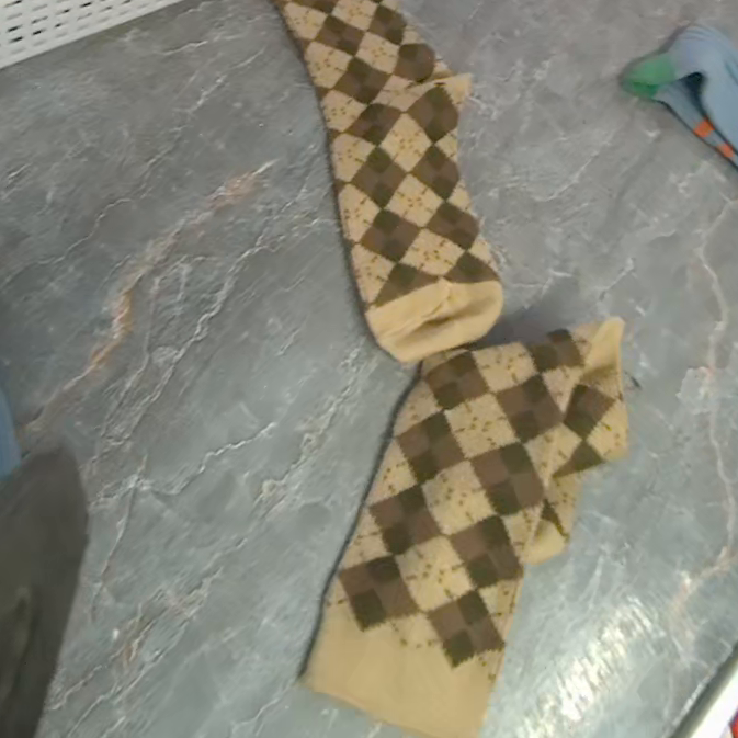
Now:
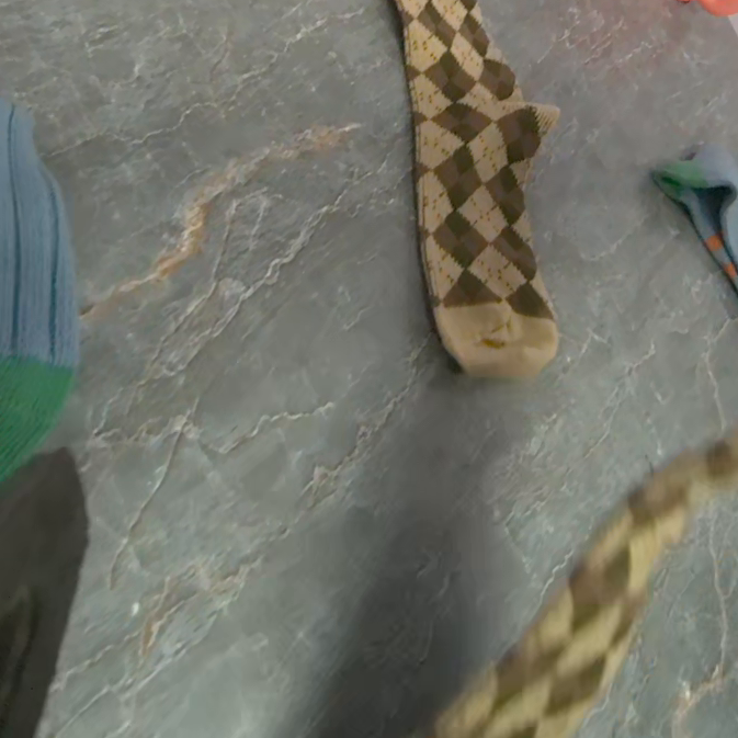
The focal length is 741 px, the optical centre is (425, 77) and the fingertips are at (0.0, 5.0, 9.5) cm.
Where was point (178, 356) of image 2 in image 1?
[123, 427]
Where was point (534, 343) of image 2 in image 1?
[477, 309]
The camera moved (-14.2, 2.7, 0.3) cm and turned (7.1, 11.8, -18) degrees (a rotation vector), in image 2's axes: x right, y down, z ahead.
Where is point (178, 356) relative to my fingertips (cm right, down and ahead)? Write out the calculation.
Same point in image 1: (123, 427)
Lens distortion: small
Corrected for the turn = (123, 427) rotated by (-7.1, -11.8, 18) degrees = (-237, 440)
Parallax in x = -237 − 178 = -415 px
Pixels from centre = -237 − 425 = -662 px
Depth = (focal length × move right − pixels from centre × move ahead) / parallax = (741 × (-14.2) − (-662) × 0.3) / (-415) = (-10522.2 − (-198.6)) / (-415) = -10323.6 / (-415) = 24.9 cm
Right of the camera ≈ -8.3 cm
Down from the camera ≈ 8.8 cm
Offset = (right, down, depth) − fingertips = (-8.3, 8.8, 24.9) − (0.0, 5.0, 9.5) = (-8.3, 3.8, 15.4) cm
Would the fingertips close on that exact spot? no
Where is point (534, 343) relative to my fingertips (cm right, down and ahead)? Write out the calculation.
Same point in image 1: (477, 309)
Lens distortion: small
Corrected for the turn = (477, 309) rotated by (-7.1, -11.8, 18) degrees = (230, 399)
Parallax in x = 230 − 534 = -304 px
Pixels from centre = 230 − 425 = -195 px
Depth = (focal length × move right − pixels from centre × move ahead) / parallax = (741 × (-14.2) − (-195) × 0.3) / (-304) = (-10522.2 − (-58.5)) / (-304) = -10463.7 / (-304) = 34.4 cm
Right of the camera ≈ 5.0 cm
Down from the camera ≈ 11.6 cm
Offset = (right, down, depth) − fingertips = (5.0, 11.6, 34.4) − (0.0, 5.0, 9.5) = (5.0, 6.6, 24.9) cm
Would the fingertips close on that exact spot? no
